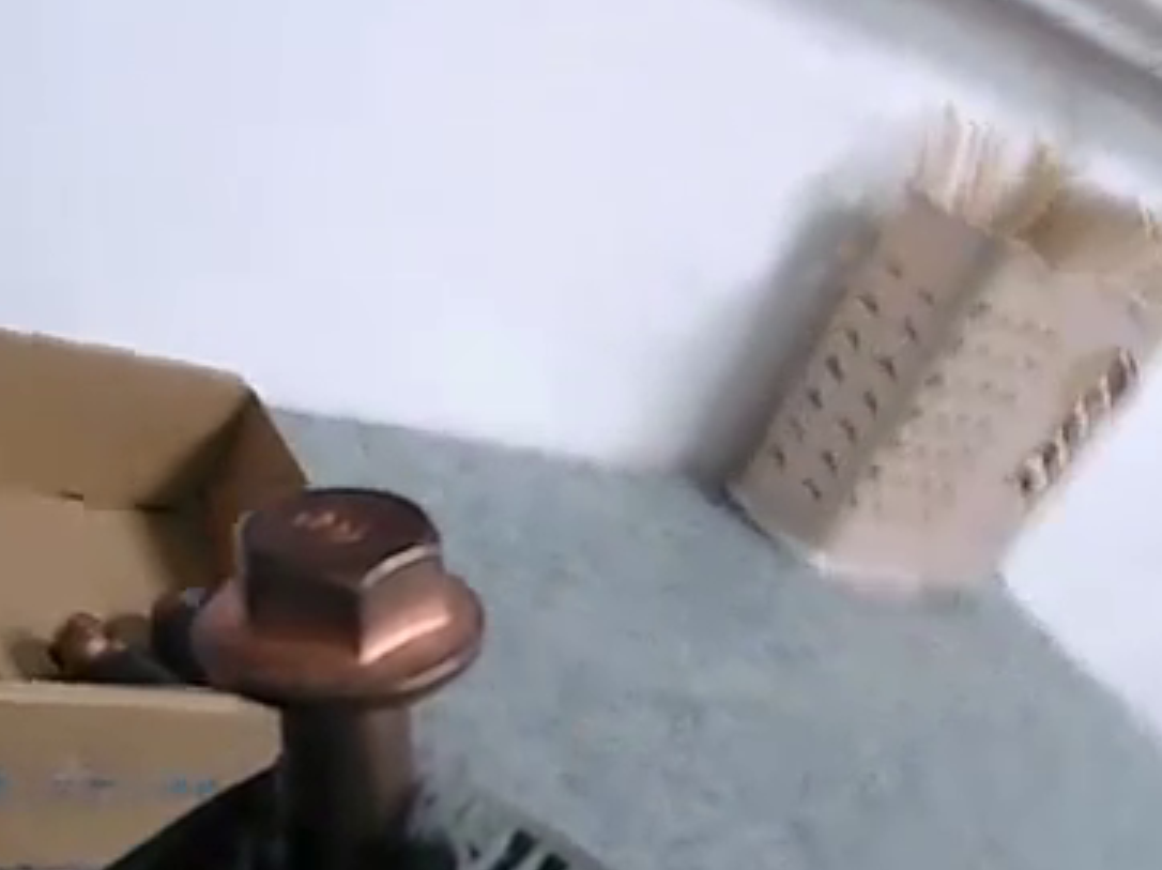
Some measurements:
Between the copper-brown bolt at pixel 345,621 and the beige slotted holder at pixel 1009,306, which is further from where the shot was taken?
a. the copper-brown bolt
b. the beige slotted holder
b. the beige slotted holder

How long is the beige slotted holder at pixel 1009,306 from one end to the other?
a. 0.045 m
b. 0.214 m
c. 0.098 m
d. 0.021 m
b. 0.214 m

